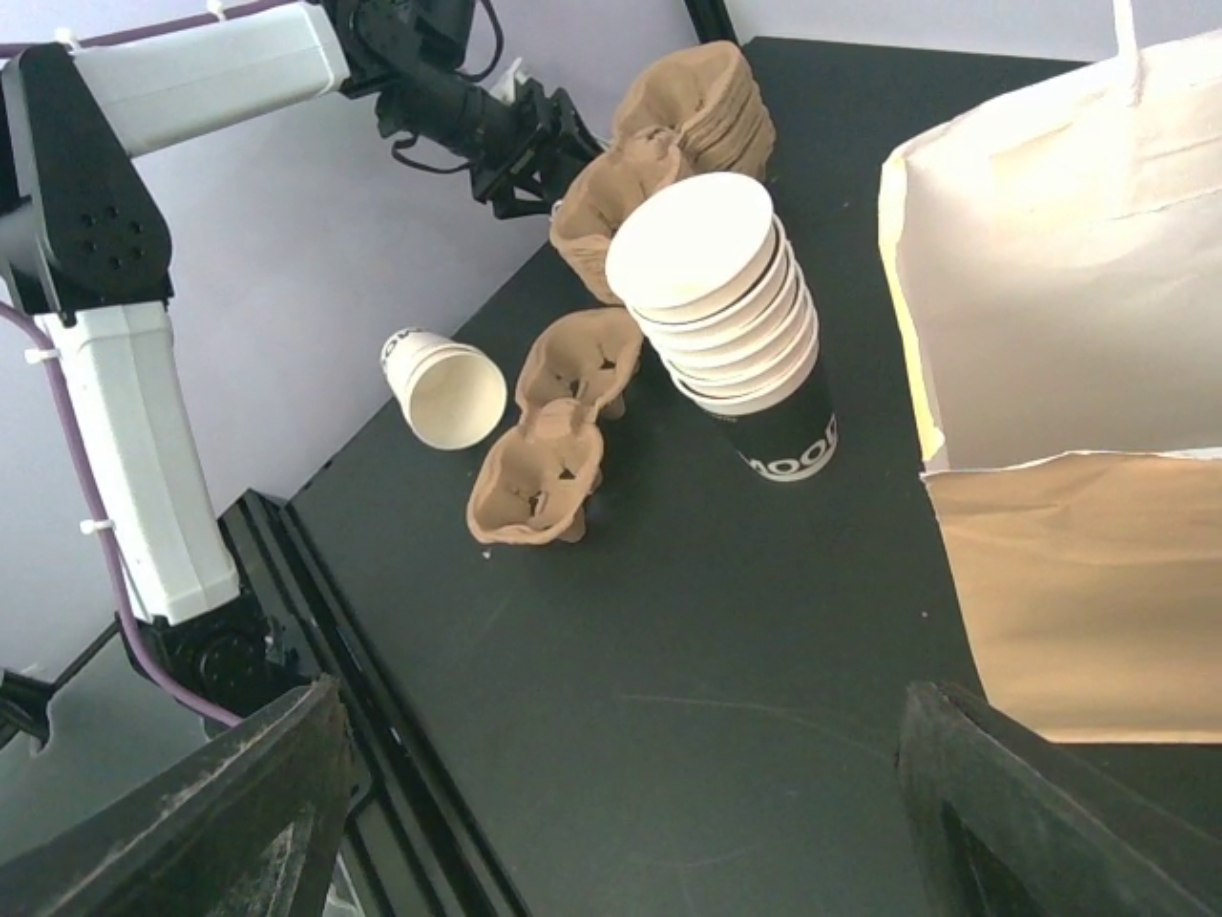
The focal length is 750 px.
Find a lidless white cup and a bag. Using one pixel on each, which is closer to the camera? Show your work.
Lidless white cup: at (451, 390), depth ≈ 63.9 cm
Bag: at (1051, 220), depth ≈ 24.0 cm
Depths: 24.0 < 63.9
Answer: bag
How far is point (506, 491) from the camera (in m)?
0.57
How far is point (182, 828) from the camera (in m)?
0.06
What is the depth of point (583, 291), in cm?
70.8
